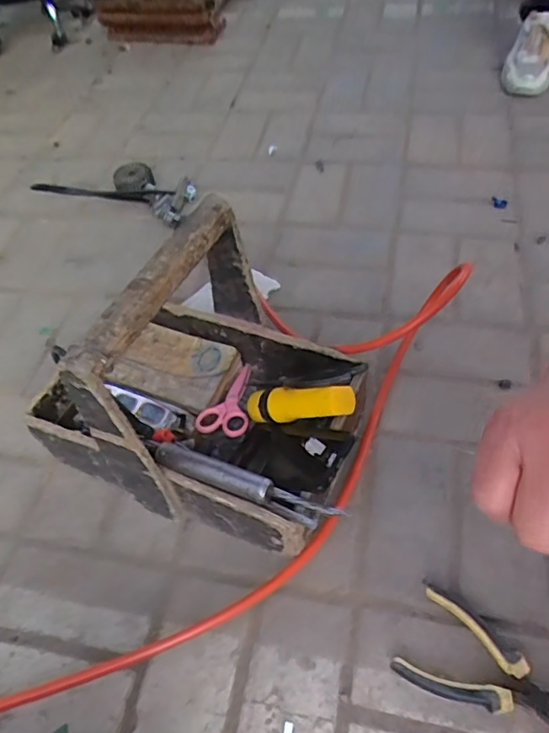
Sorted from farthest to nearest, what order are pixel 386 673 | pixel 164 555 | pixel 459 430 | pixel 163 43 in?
pixel 163 43, pixel 459 430, pixel 164 555, pixel 386 673

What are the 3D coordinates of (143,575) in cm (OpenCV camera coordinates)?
(-14.3, 22.7, 60.2)

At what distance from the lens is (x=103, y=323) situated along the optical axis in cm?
45.1

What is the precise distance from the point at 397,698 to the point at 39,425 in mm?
459

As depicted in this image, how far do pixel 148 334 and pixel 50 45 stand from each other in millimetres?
1171

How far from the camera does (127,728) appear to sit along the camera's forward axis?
1.695ft

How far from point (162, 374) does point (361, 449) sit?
0.264 meters

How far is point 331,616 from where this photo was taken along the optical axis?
557 millimetres

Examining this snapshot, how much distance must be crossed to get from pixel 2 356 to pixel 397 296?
0.585 meters

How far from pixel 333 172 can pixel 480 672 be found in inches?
31.58

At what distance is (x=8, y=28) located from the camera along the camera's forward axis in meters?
1.566

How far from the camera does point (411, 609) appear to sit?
55.6 centimetres

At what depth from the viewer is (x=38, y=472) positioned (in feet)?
2.274

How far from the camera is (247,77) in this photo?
1.149 meters

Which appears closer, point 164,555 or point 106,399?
point 106,399

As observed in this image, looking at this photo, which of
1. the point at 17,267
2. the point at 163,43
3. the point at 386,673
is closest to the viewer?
the point at 386,673

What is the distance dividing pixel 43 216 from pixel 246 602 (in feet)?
2.582

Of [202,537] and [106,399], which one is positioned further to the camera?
[202,537]

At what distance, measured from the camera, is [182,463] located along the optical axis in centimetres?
56.0

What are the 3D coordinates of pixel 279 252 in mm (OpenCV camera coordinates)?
(7, -184, 890)

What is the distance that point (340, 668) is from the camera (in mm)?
529

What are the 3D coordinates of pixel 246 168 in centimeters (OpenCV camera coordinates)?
(-5.2, -36.7, 102.2)

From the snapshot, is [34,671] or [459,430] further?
[459,430]
